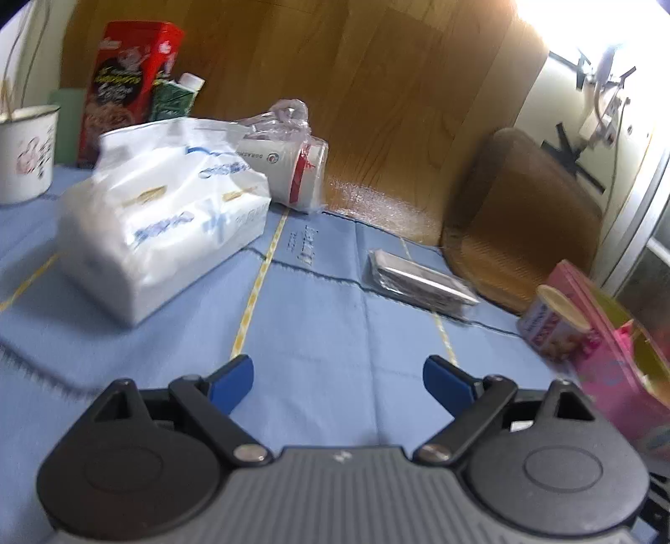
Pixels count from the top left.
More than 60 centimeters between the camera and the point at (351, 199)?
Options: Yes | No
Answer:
No
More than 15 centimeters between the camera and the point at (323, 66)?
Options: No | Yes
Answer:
Yes
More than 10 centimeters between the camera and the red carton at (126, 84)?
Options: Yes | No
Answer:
Yes
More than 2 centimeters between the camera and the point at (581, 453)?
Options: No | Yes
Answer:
Yes
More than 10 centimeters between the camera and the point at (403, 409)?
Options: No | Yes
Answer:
Yes
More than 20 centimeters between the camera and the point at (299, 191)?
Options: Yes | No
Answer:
Yes
